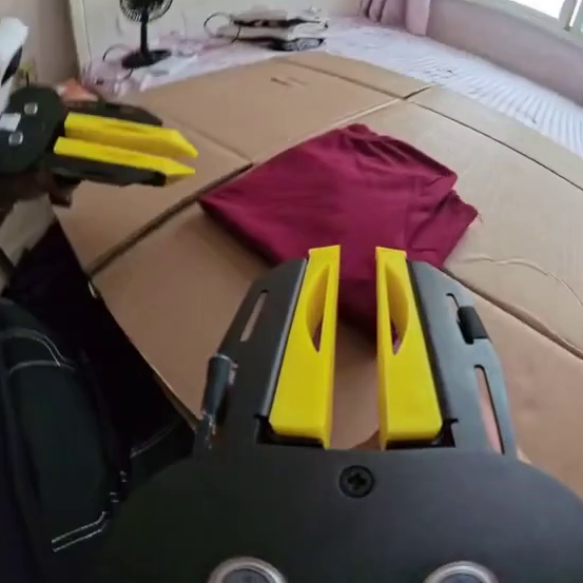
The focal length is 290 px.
the surface at (579, 100) distance to camera - 1442 mm
farther from camera (the surface at (210, 263) vs the surface at (357, 333)) - the surface at (210, 263)
the surface at (144, 352) depth from viewpoint - 366 mm
depth to the surface at (178, 283) - 417 mm
the surface at (438, 41) depth from viewpoint - 2041 mm
the surface at (167, 272) depth from viewpoint - 427 mm
